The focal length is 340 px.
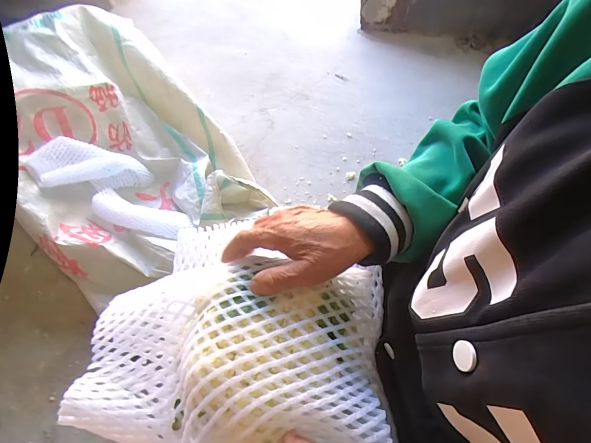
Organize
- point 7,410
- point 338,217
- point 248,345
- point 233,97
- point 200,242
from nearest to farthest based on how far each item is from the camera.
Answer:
point 248,345, point 338,217, point 200,242, point 7,410, point 233,97

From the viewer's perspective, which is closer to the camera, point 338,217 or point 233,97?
point 338,217

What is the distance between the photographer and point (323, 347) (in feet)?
0.905

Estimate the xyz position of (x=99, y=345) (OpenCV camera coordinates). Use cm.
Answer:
(-18.6, 11.8, 31.9)

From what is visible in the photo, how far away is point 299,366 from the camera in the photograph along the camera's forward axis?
0.265 meters

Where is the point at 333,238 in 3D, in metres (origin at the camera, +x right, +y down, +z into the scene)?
(0.032, 0.015, 0.290)

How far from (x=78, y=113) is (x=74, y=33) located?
0.252 metres

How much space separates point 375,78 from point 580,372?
128.1cm

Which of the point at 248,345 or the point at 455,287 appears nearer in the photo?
the point at 455,287

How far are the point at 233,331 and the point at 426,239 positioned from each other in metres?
0.184

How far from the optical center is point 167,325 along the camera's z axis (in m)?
0.313

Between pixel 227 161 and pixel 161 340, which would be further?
pixel 227 161

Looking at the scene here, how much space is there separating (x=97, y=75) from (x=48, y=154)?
10.19 inches

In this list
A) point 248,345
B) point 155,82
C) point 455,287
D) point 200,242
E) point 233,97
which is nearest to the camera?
point 455,287

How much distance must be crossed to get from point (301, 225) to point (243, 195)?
68.9cm

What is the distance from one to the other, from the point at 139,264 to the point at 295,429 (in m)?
0.702

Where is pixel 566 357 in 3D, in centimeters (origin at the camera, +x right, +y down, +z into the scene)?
(11.2, 5.6, 13.9)

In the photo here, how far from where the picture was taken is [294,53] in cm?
135.1

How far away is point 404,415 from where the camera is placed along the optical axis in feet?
1.027

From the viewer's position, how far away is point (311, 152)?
1088mm

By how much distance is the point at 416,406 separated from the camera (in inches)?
11.36

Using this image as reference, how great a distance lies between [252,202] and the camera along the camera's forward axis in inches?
36.71

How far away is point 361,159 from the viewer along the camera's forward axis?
109.4 cm
